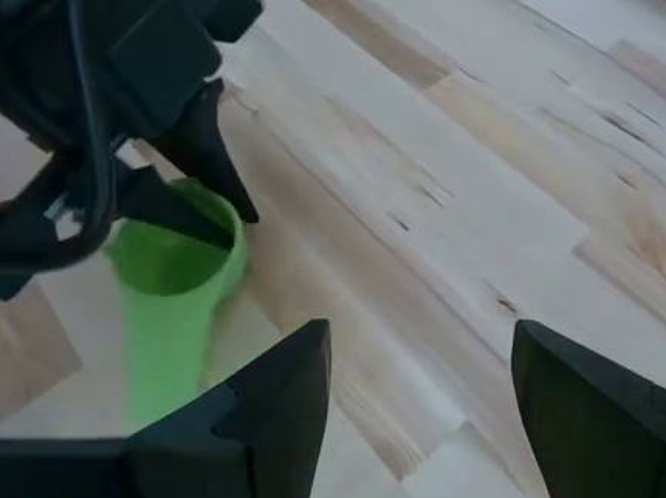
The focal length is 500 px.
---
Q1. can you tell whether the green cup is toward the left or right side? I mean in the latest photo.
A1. left

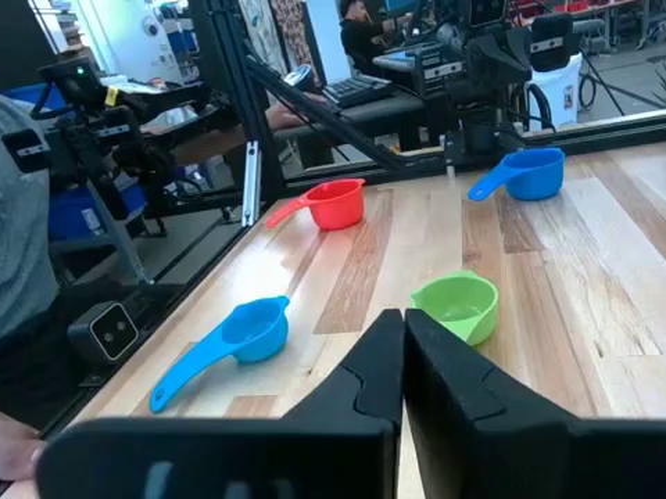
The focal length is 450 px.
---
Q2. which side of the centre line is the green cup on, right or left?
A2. right

